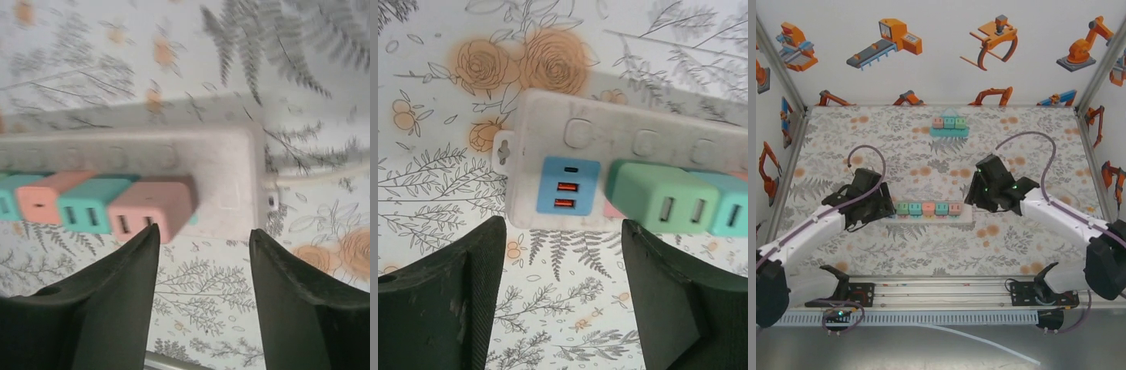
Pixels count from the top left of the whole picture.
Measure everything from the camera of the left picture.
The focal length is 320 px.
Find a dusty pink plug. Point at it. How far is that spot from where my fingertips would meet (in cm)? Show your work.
Where the fingertips would meet: at (203, 234), depth ≈ 14.9 cm
Dusty pink plug: at (153, 207), depth ≈ 17.7 cm
Forward = object depth - fingertip depth = 17.7 - 14.9 = 2.8 cm
Right of the fingertips ≈ -2.8 cm
Down from the fingertips ≈ -1.1 cm
Total distance = √(forward² + right² + down²) = √(2.8² + (-2.8)² + (-1.1)²) = 4.1 cm
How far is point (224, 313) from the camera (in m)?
0.285
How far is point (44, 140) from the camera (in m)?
0.256
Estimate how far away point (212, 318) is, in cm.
29.3
